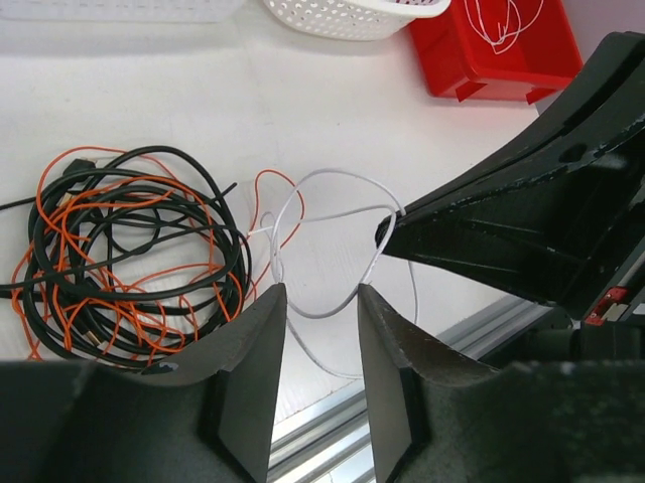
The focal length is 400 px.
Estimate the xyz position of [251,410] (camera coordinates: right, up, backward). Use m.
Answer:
(-0.017, -0.037, -0.089)

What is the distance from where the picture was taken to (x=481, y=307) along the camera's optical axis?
0.493 m

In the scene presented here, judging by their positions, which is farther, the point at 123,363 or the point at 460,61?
the point at 460,61

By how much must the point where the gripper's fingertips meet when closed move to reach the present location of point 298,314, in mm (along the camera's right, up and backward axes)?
(-23, -45, -220)

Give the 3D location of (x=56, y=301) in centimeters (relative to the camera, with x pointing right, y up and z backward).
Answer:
(-17.6, -3.5, -25.7)

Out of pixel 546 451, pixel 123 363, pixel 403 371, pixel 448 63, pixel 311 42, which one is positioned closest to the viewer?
pixel 546 451

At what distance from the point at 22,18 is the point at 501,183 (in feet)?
1.224

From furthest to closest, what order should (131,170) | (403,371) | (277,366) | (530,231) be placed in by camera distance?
(131,170)
(530,231)
(277,366)
(403,371)

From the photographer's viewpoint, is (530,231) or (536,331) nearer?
(530,231)

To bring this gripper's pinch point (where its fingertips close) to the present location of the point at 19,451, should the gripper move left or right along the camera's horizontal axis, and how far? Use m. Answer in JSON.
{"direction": "left", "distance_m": 0.022}

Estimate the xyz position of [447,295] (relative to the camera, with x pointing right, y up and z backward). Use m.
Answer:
(0.146, -0.056, -0.468)

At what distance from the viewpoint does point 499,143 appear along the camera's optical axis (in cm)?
58.5

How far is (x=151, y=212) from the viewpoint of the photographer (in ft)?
1.046

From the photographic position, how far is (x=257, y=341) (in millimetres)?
95

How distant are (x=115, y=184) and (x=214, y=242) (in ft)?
0.281

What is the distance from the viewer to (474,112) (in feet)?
1.867

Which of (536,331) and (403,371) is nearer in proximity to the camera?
(403,371)

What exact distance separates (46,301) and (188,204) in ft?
0.383

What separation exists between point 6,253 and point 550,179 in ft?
1.075

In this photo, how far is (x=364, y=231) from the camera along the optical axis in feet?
1.397

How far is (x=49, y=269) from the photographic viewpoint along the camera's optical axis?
24.0cm

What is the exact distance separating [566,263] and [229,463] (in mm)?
152

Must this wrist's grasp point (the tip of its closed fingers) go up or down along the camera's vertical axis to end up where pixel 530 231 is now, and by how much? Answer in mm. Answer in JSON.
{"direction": "up", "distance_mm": 24}

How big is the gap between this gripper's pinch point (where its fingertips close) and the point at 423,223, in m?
0.054

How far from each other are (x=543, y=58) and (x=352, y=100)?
1.308 ft

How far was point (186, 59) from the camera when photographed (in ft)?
1.203

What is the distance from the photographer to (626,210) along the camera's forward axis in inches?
5.57
